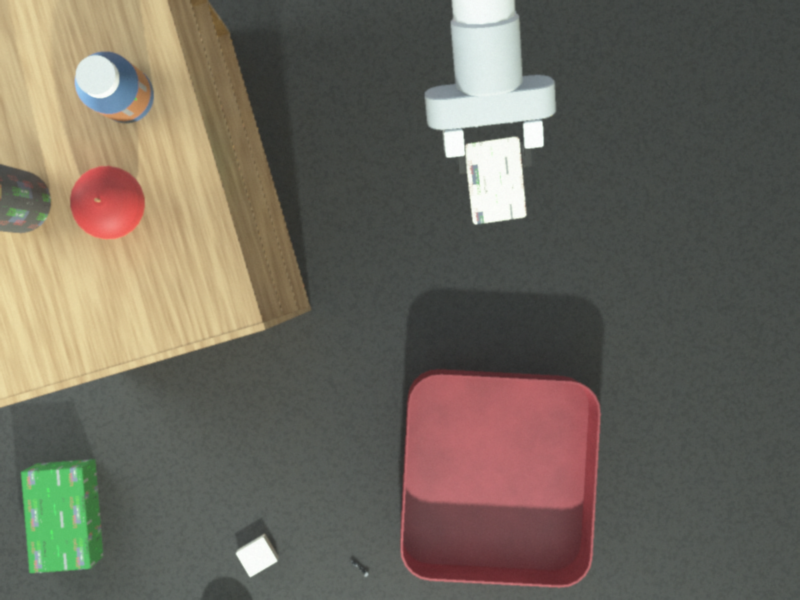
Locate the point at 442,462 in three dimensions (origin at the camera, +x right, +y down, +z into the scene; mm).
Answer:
(55, 211, 1531)

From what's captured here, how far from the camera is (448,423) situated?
1529 millimetres

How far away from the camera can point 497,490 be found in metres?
1.531

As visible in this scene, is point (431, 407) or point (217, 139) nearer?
point (217, 139)

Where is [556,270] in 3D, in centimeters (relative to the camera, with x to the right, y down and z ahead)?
(20.3, -3.8, 152.8)

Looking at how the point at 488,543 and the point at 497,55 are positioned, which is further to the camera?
the point at 488,543

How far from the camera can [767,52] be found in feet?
4.994

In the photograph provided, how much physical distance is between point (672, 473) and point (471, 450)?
264mm

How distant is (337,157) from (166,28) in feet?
1.789

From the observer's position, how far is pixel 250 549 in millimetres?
1515

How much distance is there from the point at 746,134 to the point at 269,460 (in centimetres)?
75.0

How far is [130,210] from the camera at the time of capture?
0.951 meters

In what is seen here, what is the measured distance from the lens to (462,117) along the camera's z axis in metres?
1.126

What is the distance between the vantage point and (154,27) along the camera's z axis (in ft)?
3.260

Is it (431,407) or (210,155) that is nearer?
(210,155)

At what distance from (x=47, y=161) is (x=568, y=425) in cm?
79.4

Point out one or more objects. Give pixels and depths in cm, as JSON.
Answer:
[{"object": "bottle", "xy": [114, 87], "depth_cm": 90.3}, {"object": "card", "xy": [495, 180], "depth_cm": 118.0}]

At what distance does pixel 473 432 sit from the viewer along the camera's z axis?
153.0cm
